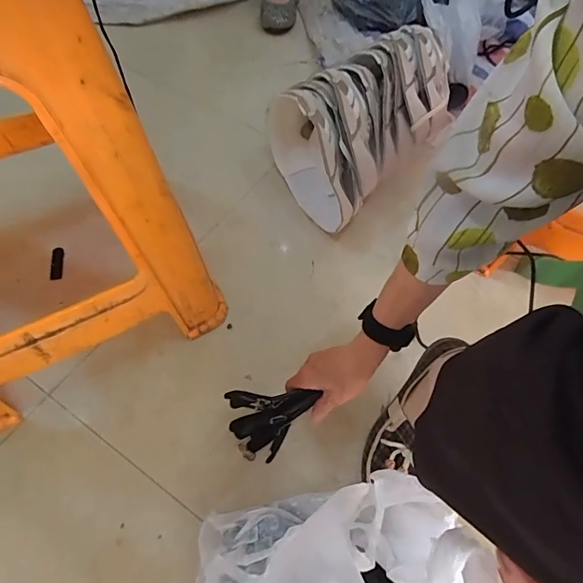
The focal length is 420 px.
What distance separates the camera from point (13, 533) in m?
0.485

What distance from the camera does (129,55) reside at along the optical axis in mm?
986

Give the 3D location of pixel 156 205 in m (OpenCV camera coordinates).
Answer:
(-0.137, -0.088, 0.425)

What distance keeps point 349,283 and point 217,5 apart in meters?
0.882

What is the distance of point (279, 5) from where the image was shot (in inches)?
41.26

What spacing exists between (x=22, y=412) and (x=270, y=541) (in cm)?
37.1

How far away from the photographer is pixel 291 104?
29.36 inches

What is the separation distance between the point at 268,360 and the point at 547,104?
18.11 inches

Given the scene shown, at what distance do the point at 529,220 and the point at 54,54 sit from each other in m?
0.361

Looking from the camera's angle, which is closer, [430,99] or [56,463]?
[56,463]

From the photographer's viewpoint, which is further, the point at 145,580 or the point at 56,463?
the point at 56,463

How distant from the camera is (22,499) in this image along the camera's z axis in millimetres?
500

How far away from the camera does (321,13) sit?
42.69 inches

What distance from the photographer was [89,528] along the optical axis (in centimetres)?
49.2

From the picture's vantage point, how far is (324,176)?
2.486 ft

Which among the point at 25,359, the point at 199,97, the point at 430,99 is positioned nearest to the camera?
the point at 25,359

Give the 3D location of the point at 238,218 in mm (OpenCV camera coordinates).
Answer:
(-92, -125, 719)

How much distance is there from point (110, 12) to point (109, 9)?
15mm

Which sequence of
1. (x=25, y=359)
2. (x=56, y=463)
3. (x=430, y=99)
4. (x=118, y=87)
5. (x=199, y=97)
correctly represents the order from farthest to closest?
(x=199, y=97)
(x=430, y=99)
(x=56, y=463)
(x=25, y=359)
(x=118, y=87)

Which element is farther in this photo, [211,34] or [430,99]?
[211,34]

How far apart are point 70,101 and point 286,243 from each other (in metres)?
0.431

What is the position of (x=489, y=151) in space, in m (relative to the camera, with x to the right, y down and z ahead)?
(0.137, -0.097, 0.289)

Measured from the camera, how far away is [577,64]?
0.701 feet
